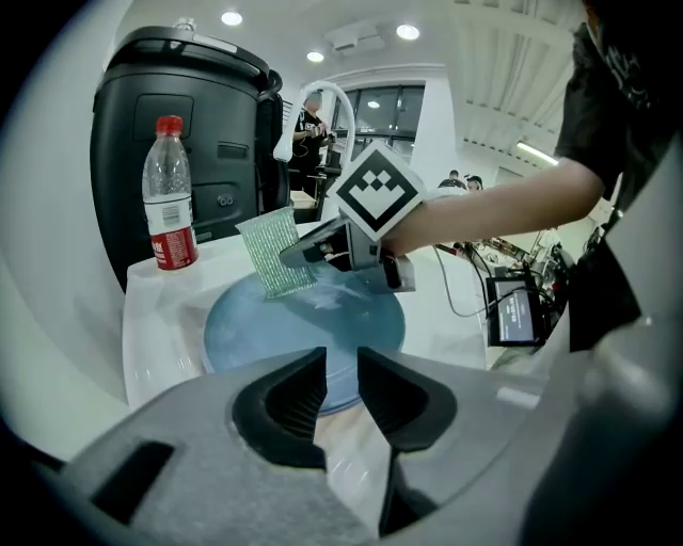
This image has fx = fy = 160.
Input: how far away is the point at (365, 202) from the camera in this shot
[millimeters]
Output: Around 131 mm.
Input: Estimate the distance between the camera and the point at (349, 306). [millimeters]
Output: Around 237 mm.
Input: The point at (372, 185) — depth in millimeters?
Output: Around 123 mm.
